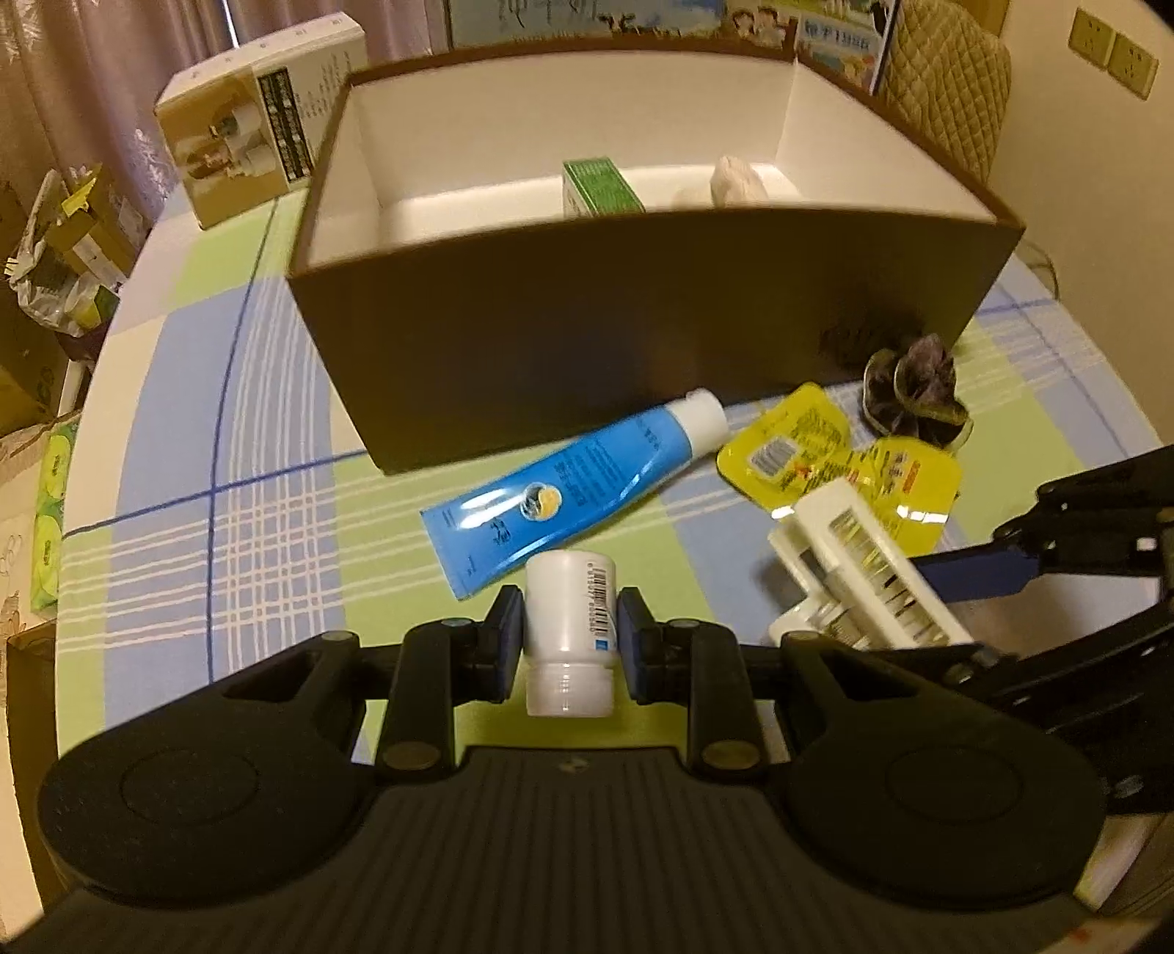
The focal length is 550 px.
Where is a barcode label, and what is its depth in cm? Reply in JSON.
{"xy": [599, 602], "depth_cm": 14.5}
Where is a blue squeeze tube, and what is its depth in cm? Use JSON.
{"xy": [565, 487], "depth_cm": 23.9}
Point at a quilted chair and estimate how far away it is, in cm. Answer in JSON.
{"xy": [946, 80], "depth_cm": 53.7}
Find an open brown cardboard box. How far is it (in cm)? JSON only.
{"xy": [587, 330], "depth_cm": 20.4}
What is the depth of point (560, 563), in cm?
14.9
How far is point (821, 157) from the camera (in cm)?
34.9
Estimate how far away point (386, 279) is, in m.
0.16
